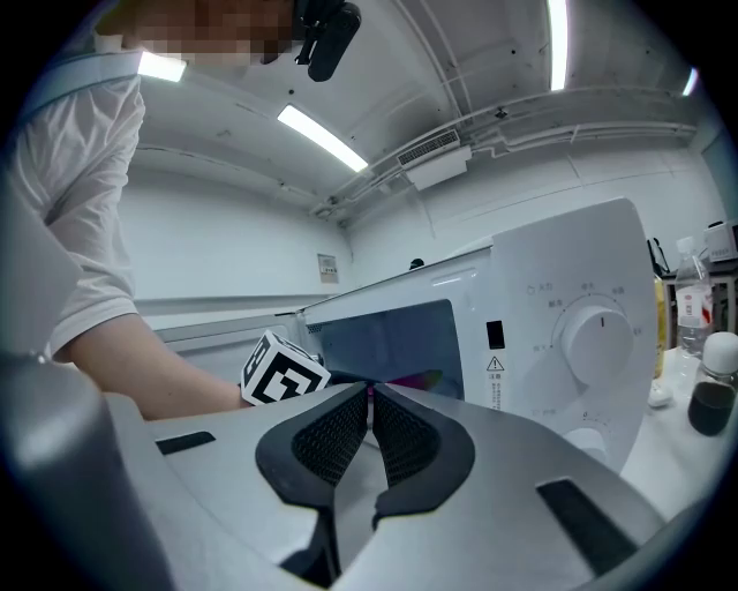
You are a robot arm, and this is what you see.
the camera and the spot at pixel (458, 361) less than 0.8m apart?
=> Yes.
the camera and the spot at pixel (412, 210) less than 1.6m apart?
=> No.
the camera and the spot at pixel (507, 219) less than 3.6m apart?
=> Yes.
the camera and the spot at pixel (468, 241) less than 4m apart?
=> Yes.
